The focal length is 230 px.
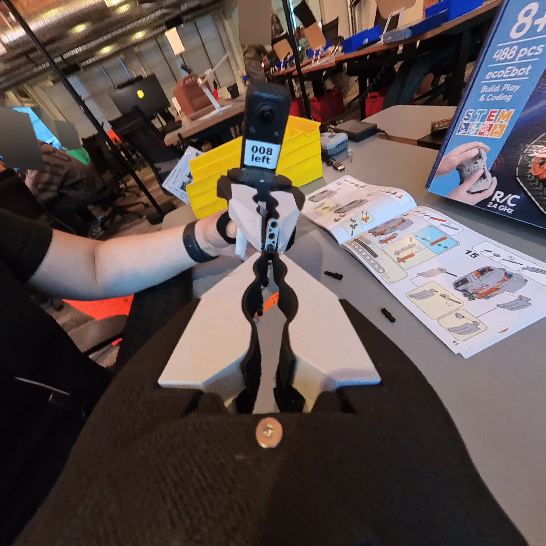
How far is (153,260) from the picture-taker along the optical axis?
0.340m

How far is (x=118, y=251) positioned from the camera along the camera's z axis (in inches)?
13.76

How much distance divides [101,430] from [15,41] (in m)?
6.882

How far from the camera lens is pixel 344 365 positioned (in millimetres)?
68

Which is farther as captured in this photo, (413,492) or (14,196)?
(14,196)

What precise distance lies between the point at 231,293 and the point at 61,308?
276.8cm

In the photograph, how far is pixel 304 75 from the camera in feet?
10.366

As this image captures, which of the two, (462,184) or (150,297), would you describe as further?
(150,297)

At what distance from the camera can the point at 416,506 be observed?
4.0 centimetres

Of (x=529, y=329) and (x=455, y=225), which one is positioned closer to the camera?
(x=529, y=329)

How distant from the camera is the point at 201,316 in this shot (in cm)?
8.6

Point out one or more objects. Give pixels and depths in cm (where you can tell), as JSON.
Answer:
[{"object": "cable plug", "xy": [338, 166]}, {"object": "black pin", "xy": [269, 251]}, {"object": "blue box", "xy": [502, 112], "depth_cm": 22.6}, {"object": "open instruction manual", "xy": [413, 257], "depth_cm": 26.1}]

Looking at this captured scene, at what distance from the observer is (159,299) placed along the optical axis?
340 millimetres

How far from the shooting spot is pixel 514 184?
8.88 inches

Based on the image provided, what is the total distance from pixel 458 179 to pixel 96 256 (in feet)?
1.668

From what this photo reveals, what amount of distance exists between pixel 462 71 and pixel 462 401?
2600 mm

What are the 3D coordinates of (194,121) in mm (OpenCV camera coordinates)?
(-556, -1082, 1631)

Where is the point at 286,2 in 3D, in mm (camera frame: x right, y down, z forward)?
(132, -2643, 2236)
